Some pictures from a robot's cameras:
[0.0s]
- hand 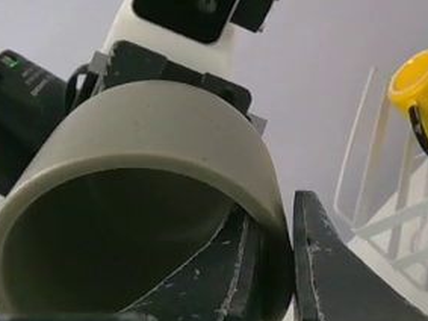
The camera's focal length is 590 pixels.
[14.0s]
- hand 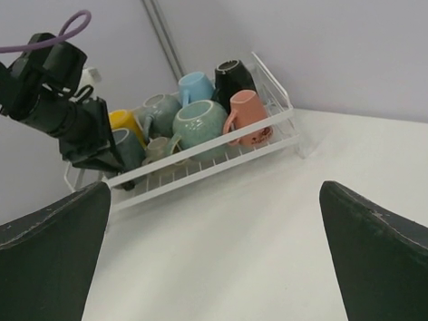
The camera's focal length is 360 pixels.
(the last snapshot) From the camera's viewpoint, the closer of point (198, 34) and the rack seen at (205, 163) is the rack seen at (205, 163).
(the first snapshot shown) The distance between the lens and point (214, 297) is 8.6 centimeters.
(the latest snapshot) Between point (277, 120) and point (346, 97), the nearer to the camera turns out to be point (277, 120).
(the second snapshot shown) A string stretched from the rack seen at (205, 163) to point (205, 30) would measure 34.8 centimeters.
